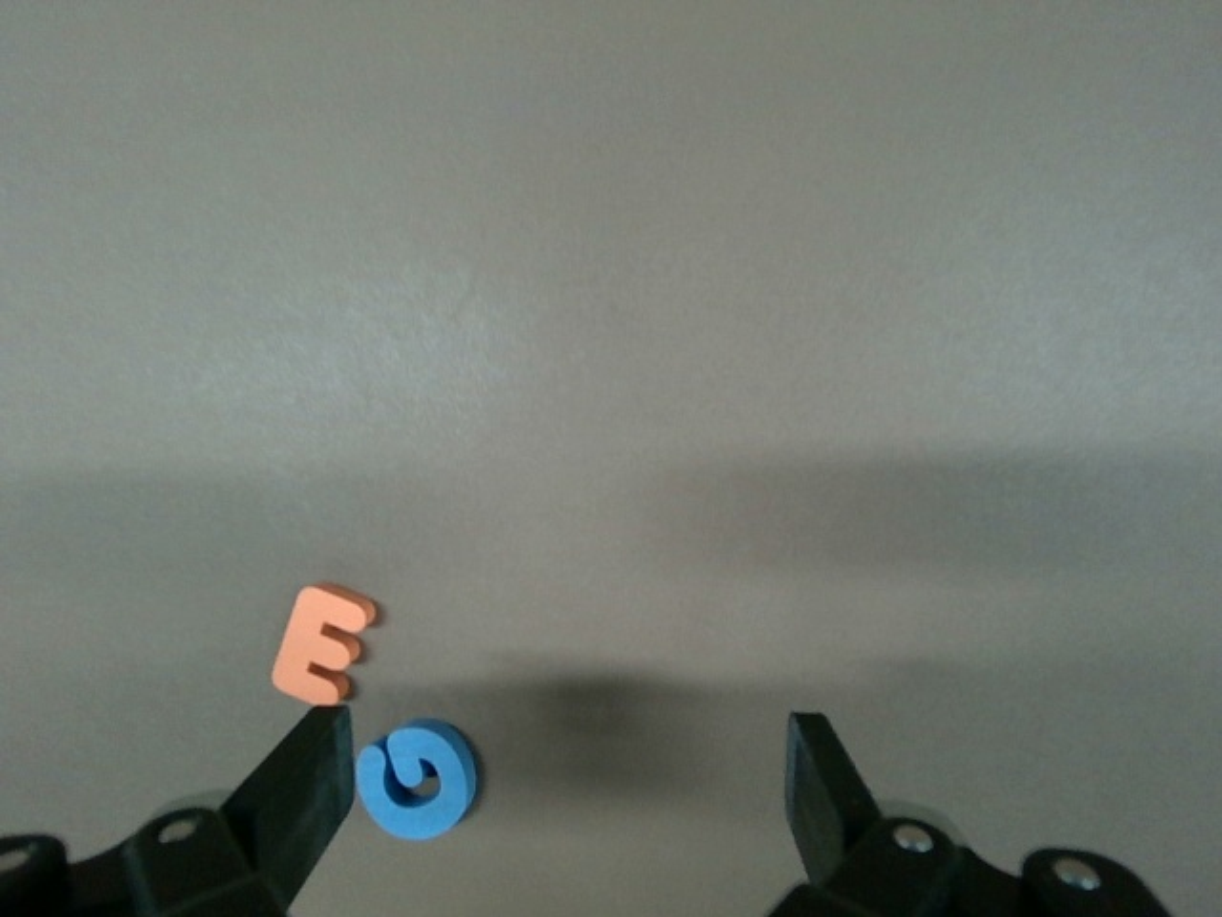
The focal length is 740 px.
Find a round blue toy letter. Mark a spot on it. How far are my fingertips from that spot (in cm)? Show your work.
Where the fingertips would meet: pixel (570, 746), depth ≈ 16.4 cm
Round blue toy letter: pixel (422, 749), depth ≈ 20.3 cm
Forward = object depth − fingertip depth = 20.3 − 16.4 = 3.9 cm
Right of the fingertips ≈ -4.3 cm
Down from the fingertips ≈ 1.6 cm
Straight-line distance = √(forward² + right² + down²) = √(3.9² + (-4.3)² + 1.6²) = 6.0 cm
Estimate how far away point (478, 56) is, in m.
0.200
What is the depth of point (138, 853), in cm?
9.9
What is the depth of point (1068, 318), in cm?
19.2
